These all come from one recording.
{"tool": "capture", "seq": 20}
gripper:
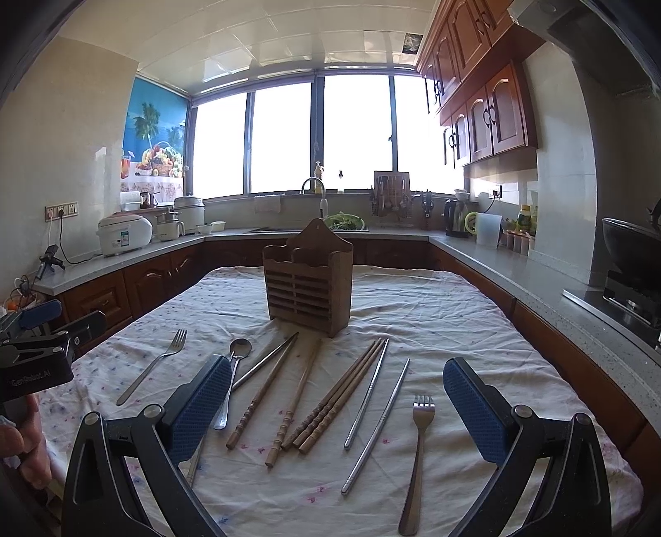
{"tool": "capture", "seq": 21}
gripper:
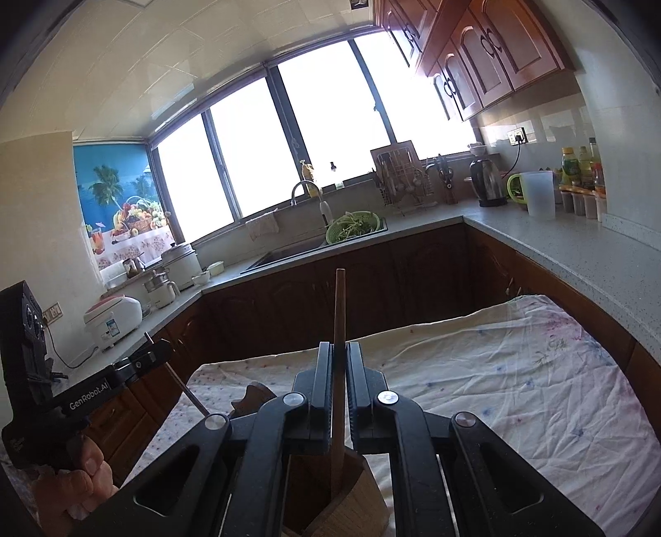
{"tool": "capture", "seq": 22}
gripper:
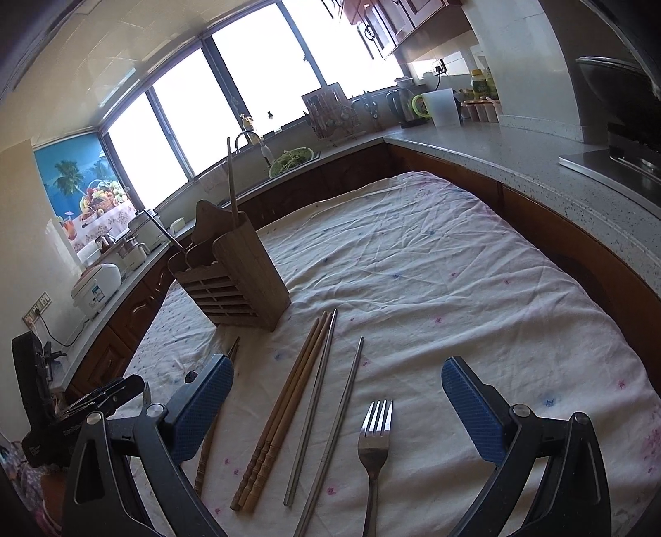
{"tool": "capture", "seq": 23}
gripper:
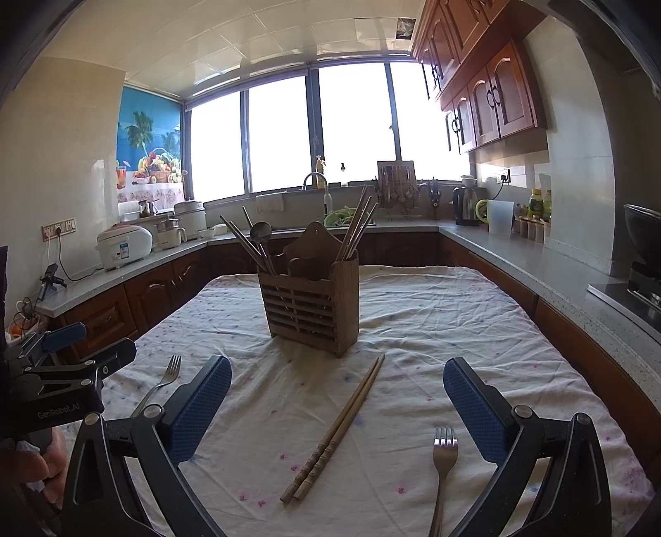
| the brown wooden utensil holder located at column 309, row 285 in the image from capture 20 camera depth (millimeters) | 404 |
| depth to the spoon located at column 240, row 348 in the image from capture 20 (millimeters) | 356 |
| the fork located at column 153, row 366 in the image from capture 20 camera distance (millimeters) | 290 |
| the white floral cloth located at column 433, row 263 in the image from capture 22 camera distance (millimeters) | 296 |
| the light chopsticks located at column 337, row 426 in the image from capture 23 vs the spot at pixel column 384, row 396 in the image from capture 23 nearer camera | light chopsticks located at column 337, row 426 in the image from capture 23 |
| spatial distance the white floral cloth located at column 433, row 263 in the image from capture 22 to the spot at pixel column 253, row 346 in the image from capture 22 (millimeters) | 251 |
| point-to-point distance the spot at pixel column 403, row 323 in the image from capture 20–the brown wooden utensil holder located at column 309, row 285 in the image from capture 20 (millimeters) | 183 |
